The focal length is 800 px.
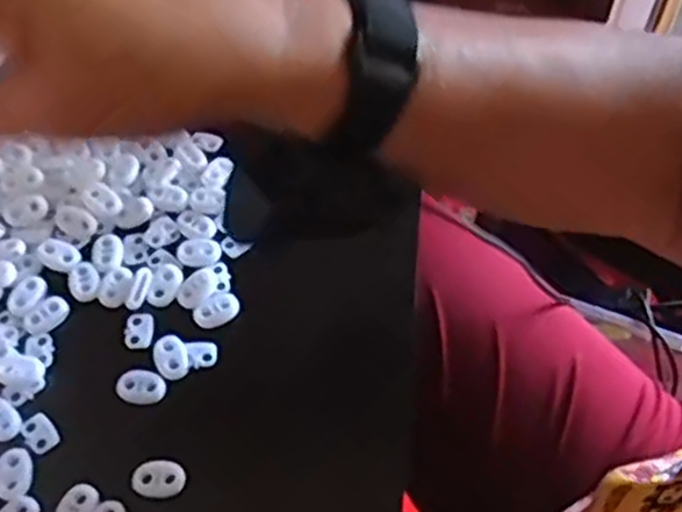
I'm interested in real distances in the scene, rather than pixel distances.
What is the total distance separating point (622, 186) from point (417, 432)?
0.196 meters

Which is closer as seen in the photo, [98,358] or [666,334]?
[98,358]

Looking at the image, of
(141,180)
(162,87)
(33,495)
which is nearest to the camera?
(162,87)

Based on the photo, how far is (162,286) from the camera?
1.344 feet

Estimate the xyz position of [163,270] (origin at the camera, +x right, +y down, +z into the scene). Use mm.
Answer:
(-91, 7, 413)

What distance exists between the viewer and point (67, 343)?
0.399 m

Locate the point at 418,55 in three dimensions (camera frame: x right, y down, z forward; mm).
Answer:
(27, -70, 279)

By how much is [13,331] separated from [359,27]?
0.244 m

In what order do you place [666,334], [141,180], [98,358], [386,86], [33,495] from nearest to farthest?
[386,86]
[33,495]
[98,358]
[141,180]
[666,334]

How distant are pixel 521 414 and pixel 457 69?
25.8 centimetres

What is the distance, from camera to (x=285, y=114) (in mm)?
271

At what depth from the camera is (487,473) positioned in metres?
0.461

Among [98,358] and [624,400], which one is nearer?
[98,358]

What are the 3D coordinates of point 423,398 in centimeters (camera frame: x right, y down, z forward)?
(4.8, 8.3, 46.6)

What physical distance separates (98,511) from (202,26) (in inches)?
8.58

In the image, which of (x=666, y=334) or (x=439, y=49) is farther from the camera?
(x=666, y=334)

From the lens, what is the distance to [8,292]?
0.412 meters

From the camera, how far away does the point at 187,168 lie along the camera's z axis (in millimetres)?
449

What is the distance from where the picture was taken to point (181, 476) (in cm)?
36.0

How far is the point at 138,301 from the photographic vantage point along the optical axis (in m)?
0.405

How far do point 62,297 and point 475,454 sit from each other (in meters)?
0.245

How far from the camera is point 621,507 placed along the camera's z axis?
11.21 inches
